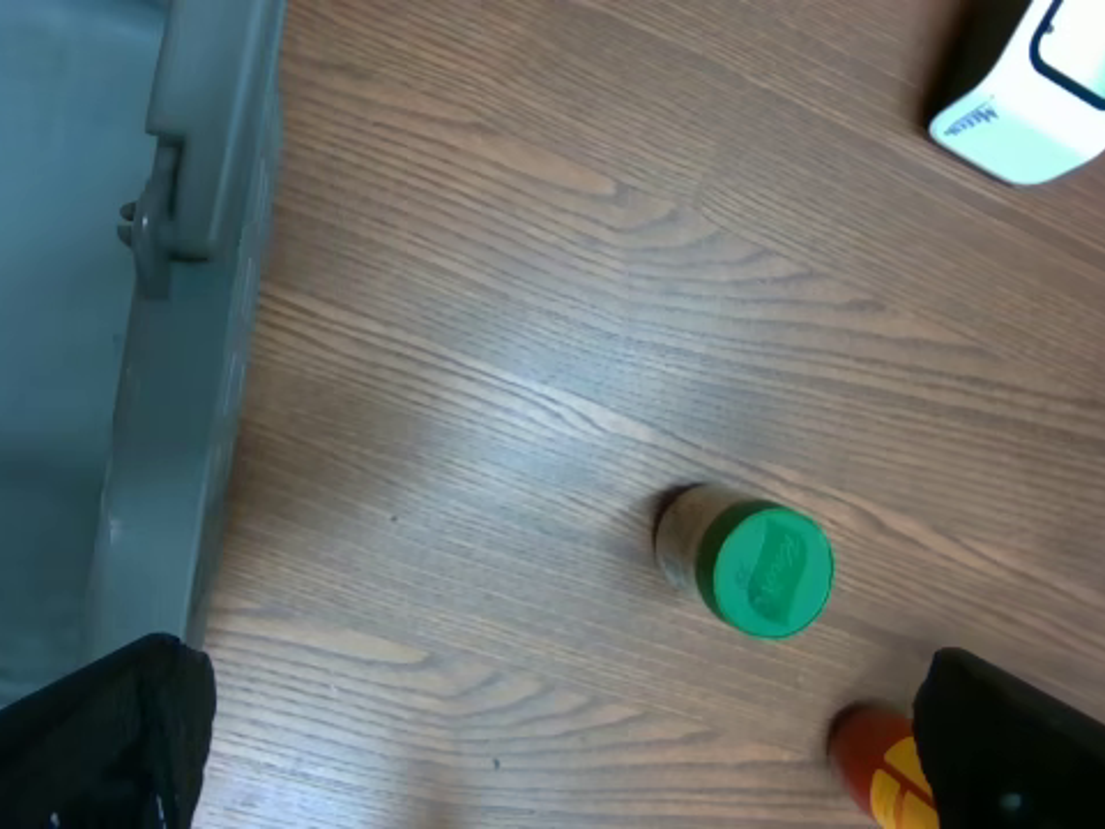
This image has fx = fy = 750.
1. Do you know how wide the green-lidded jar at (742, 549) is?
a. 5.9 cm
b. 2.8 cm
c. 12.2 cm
a. 5.9 cm
